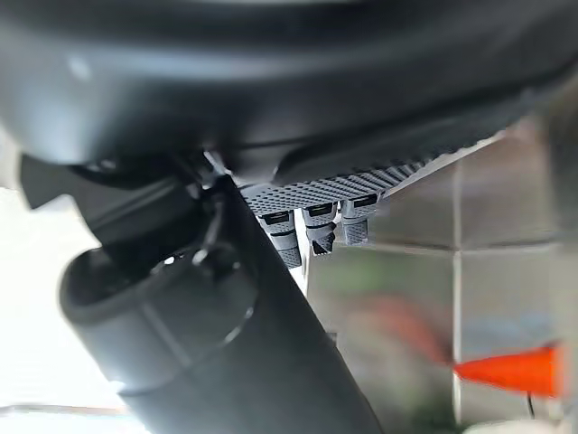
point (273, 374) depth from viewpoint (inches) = 2.4
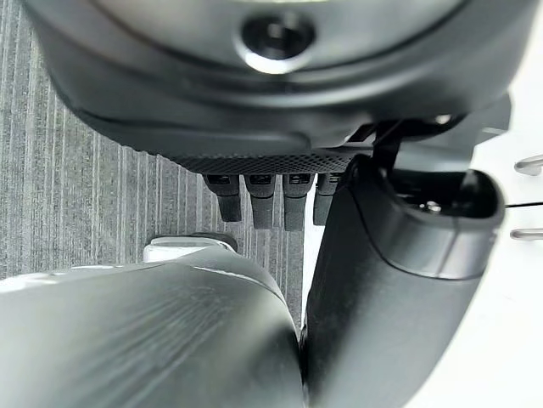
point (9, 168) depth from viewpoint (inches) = 20.0
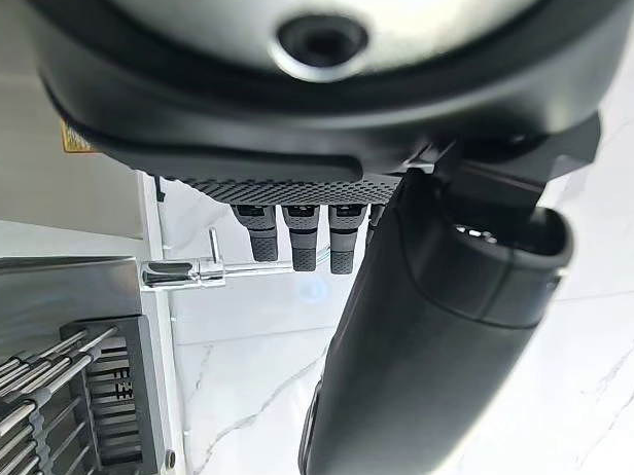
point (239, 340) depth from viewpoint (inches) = 21.5
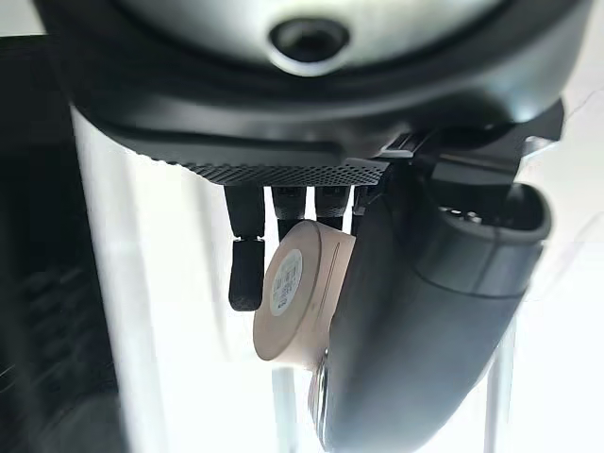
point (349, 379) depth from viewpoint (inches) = 3.1
